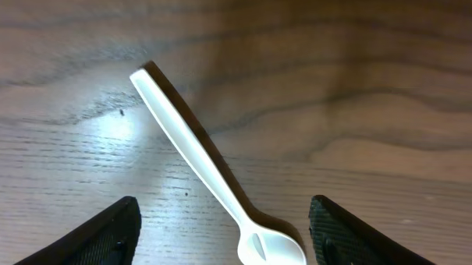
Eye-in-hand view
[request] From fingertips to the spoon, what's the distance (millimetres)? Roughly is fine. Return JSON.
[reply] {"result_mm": 77}
